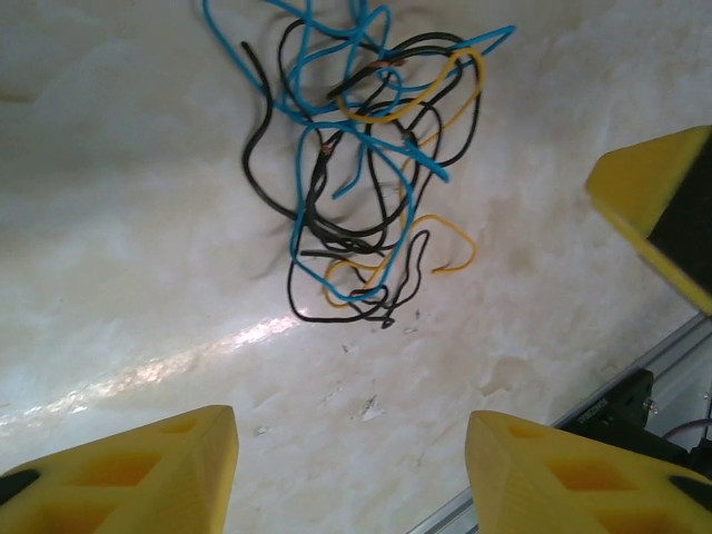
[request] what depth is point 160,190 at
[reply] About 151 millimeters.
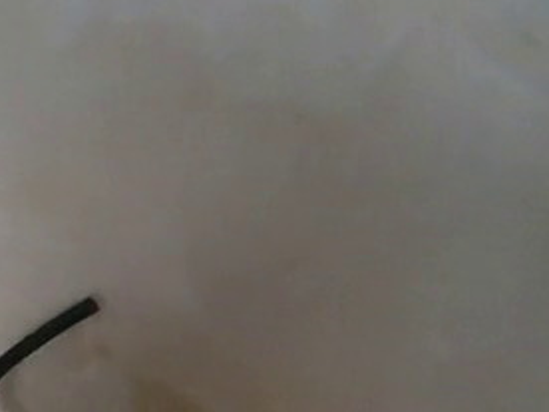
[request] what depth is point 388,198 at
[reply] About 85 millimeters.
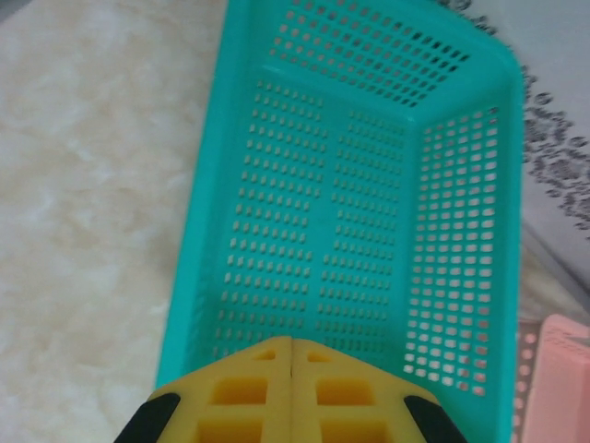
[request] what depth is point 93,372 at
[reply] About 268 millimeters.
